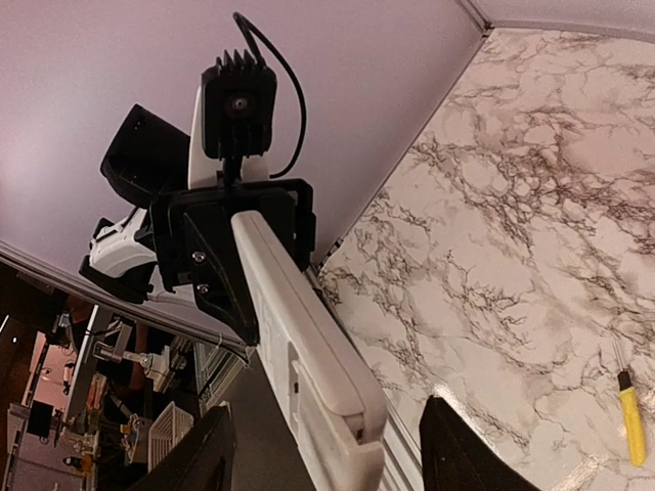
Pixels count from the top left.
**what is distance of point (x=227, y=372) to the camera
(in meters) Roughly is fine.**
0.91 m

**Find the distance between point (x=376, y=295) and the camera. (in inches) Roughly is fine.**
24 in

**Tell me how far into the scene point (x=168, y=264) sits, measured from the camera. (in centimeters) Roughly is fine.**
21 cm

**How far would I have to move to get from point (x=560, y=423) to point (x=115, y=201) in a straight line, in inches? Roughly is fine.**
32 in

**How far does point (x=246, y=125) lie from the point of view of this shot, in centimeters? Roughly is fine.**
17 cm

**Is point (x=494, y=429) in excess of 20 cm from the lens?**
Yes

